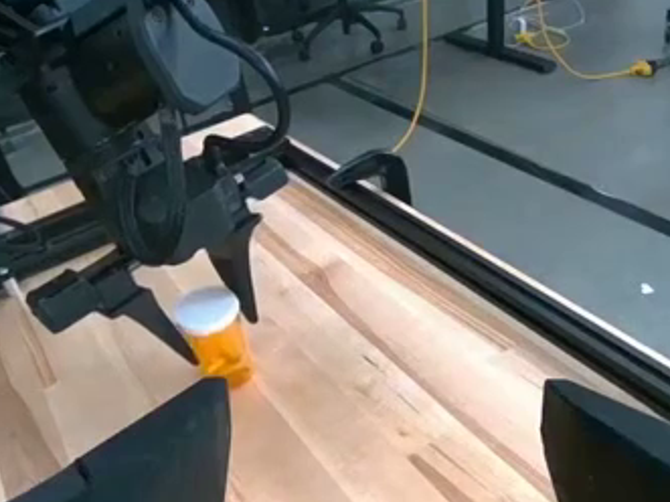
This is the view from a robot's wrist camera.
Estimate, in the real 3D scene, the distance from point (622,235) to point (148,191). I need it in centimetres. Just the number.
Answer: 200.4
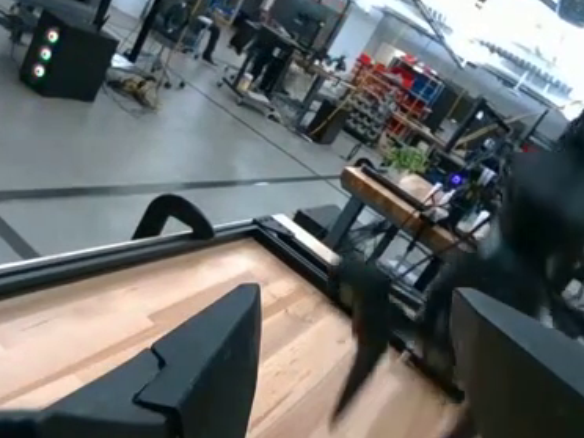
Estimate, in the real 3D scene, the distance from point (303,355) to point (154,5). I need it in centimetres. Just the number.
Answer: 475.2
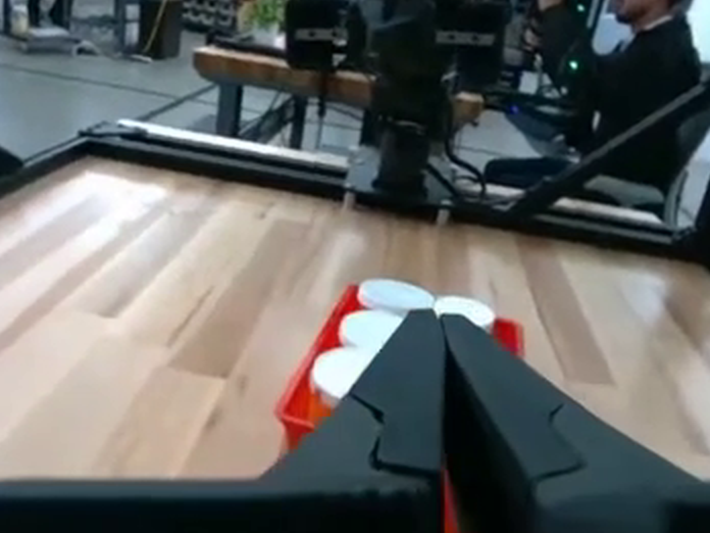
Estimate, in the real 3D scene, the distance from point (476,19) to point (337,364). I need it in centimetres. Just the number.
Answer: 35.3
